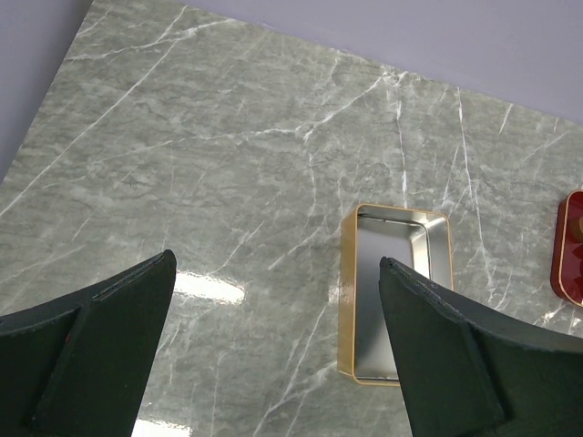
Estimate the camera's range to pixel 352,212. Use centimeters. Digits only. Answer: 41.5
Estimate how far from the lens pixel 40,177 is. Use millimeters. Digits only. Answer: 398
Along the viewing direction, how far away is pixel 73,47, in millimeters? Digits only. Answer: 449
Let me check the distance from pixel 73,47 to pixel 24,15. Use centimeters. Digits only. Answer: 5.5
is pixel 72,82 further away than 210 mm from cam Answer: Yes
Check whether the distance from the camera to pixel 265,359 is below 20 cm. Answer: No
